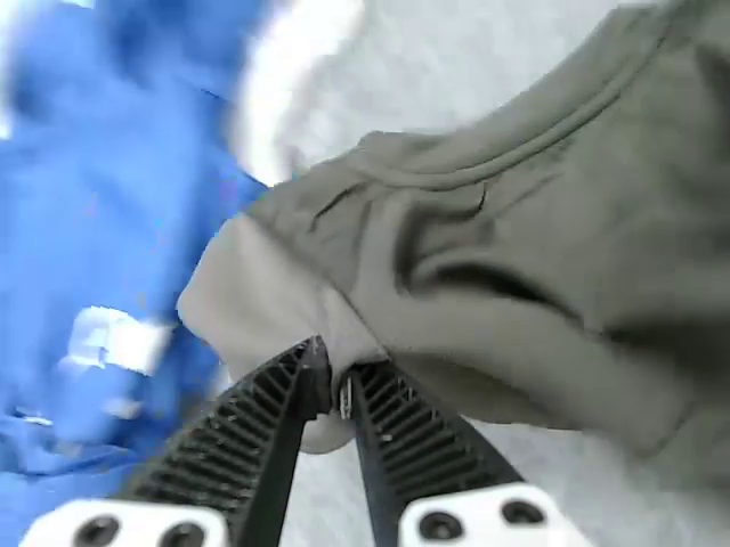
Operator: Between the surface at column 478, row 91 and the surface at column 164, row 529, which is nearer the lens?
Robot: The surface at column 164, row 529.
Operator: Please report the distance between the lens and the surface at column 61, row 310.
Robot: 25.4 cm.
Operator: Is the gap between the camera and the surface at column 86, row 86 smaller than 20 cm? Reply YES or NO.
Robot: NO.
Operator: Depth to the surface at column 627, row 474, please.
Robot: 25.0 cm.
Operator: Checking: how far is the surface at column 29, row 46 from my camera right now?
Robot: 25.8 cm.
